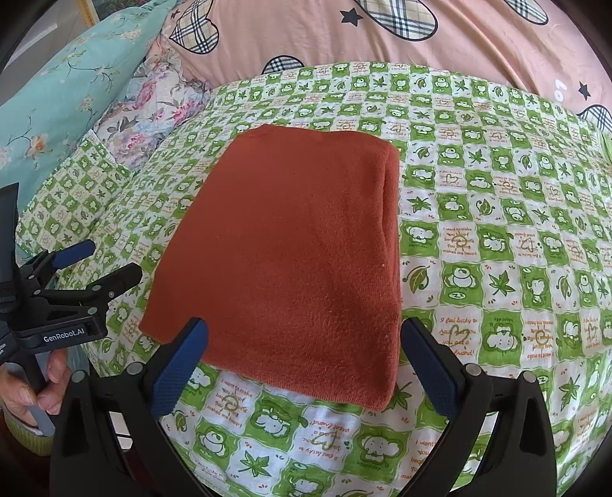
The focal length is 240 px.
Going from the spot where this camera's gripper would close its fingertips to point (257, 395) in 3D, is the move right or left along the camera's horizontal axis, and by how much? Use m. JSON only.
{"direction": "left", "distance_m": 0.038}

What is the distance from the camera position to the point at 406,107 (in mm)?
314

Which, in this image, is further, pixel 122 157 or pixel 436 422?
pixel 122 157

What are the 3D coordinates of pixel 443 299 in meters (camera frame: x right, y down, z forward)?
(0.114, 0.038, 0.163)

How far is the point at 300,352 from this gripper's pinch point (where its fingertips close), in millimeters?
38

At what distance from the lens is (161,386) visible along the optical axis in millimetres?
62

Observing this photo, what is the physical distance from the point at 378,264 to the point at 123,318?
0.306m

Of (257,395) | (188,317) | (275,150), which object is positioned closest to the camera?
(257,395)

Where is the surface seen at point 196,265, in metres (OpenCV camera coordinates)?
(-0.100, 0.012, 0.206)

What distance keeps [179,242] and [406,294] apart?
23.0cm

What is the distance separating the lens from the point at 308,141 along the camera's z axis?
10.91 inches

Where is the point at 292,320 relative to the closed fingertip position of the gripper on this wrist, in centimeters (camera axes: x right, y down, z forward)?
(-0.9, 1.3, 3.5)

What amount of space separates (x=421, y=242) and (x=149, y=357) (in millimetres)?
301

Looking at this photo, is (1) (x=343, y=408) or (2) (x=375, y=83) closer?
(1) (x=343, y=408)

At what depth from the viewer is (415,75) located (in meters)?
0.311

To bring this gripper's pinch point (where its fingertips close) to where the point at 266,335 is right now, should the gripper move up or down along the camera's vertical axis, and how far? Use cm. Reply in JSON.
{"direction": "down", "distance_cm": 2.3}

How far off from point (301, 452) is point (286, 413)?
35mm

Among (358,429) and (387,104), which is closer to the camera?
(358,429)

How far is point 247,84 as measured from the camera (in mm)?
461

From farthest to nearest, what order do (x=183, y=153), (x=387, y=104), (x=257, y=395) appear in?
(x=183, y=153) → (x=387, y=104) → (x=257, y=395)

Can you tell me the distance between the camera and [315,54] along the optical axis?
38.6 cm

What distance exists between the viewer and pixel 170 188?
36.6 cm

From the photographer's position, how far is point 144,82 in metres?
0.446

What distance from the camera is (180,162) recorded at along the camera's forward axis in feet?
1.383

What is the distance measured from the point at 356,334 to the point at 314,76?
0.504 meters

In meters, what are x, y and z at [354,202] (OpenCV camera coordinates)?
(0.045, -0.043, 0.199)

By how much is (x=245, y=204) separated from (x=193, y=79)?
2.035ft
